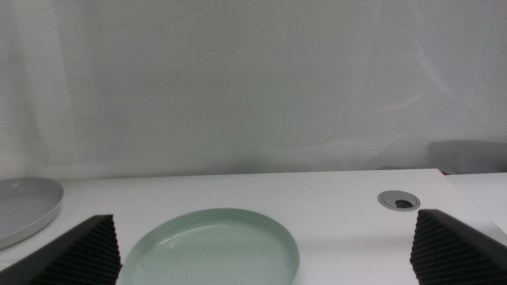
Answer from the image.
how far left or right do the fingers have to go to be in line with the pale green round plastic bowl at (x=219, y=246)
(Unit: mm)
The arm's lateral step to align the jaws with the pale green round plastic bowl at (x=219, y=246) is 49 mm to the left.

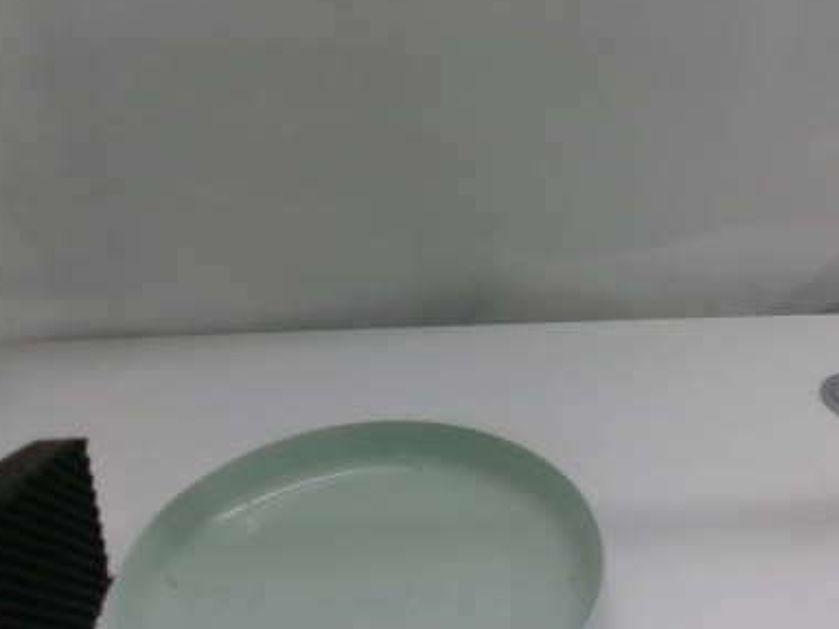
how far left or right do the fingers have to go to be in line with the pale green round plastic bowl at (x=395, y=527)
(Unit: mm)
The arm's lateral step to align the jaws with the pale green round plastic bowl at (x=395, y=527) is 42 mm to the left.

